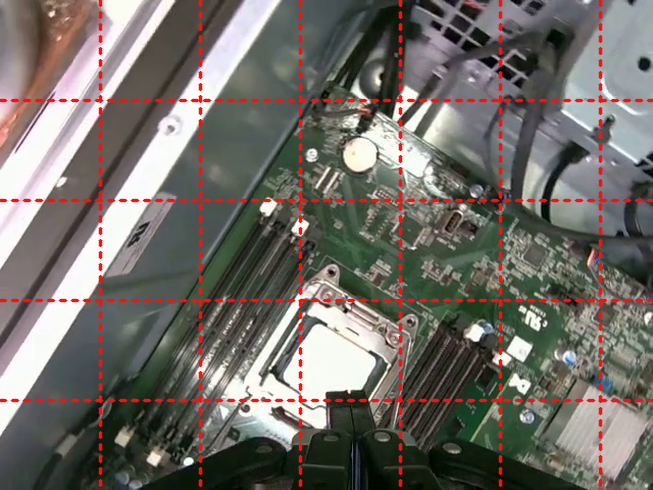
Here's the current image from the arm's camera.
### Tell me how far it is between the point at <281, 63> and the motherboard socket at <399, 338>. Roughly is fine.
I get 16 centimetres.

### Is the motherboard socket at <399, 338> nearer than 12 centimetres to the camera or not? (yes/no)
no

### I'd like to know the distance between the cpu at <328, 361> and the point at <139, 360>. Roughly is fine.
Straight line: 10 centimetres.

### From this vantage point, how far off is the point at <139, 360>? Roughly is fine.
22 centimetres from the camera.

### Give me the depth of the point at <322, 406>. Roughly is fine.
Looks like 23 centimetres.

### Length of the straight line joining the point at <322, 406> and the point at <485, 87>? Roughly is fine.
I get 22 centimetres.

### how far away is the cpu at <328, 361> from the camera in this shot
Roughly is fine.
Roughly 23 centimetres from the viewpoint.

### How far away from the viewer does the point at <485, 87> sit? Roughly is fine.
The depth is 26 centimetres.

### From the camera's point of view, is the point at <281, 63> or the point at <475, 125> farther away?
Looks like the point at <475, 125>.

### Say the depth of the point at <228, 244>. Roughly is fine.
Maybe 23 centimetres.

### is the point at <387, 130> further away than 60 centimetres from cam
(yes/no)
no

